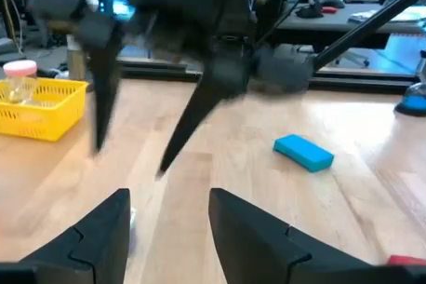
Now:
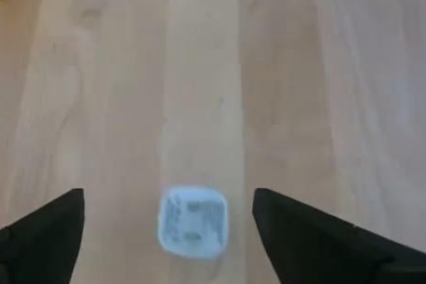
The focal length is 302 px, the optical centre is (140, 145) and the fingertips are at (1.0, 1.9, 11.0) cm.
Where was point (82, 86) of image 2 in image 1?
[80, 180]
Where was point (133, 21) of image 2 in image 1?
[117, 160]
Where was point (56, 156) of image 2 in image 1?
[53, 205]
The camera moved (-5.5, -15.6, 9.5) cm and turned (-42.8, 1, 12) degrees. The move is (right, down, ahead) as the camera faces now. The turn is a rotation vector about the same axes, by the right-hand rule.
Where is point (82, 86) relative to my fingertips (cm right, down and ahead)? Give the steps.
In image 1: (80, 180)
Lens distortion: small
Corrected for the turn = (80, 180) rotated by (42.8, -1, -12) degrees = (44, -57)
Parallax in y = -57 - 86 = -143 px
Pixels from centre = -57 - 145 = -202 px
Depth = (focal length * move down - pixels from centre * move ahead) / parallax = (302 * (-15.6) - (-202) * 9.5) / (-143) = (-4711.2 - (-1919)) / (-143) = -2792.2 / (-143) = 19.5 cm
Right of the camera = (x - centre x) * depth / focal length = (82 - 140) * 19.5 / 302 = -3.7 cm
Down from the camera = (y - centre y) * depth / focal length = (86 - 145) * 19.5 / 302 = -3.8 cm
Offset = (right, down, depth) - fingertips = (-3.7, -3.8, 19.5) - (1.0, 1.9, 11.0) = (-4.7, -5.7, 8.5) cm
Is that point where the fingertips would close? no
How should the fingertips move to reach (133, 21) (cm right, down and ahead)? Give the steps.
In image 1: (117, 160)
Lens distortion: small
Corrected for the turn = (117, 160) rotated by (42.8, -1, -12) degrees = (79, -98)
Parallax in y = -98 - 21 = -119 px
Pixels from centre = -98 - 145 = -243 px
Depth = (focal length * move down - pixels from centre * move ahead) / parallax = (302 * (-15.6) - (-243) * 9.5) / (-119) = (-4711.2 - (-2308.5)) / (-119) = -2402.7 / (-119) = 20.2 cm
Right of the camera = (x - centre x) * depth / focal length = (133 - 140) * 20.2 / 302 = -0.5 cm
Down from the camera = (y - centre y) * depth / focal length = (21 - 145) * 20.2 / 302 = -8.3 cm
Offset = (right, down, depth) - fingertips = (-0.5, -8.3, 20.2) - (1.0, 1.9, 11.0) = (-1.5, -10.2, 9.2) cm
Is that point where the fingertips would close? no
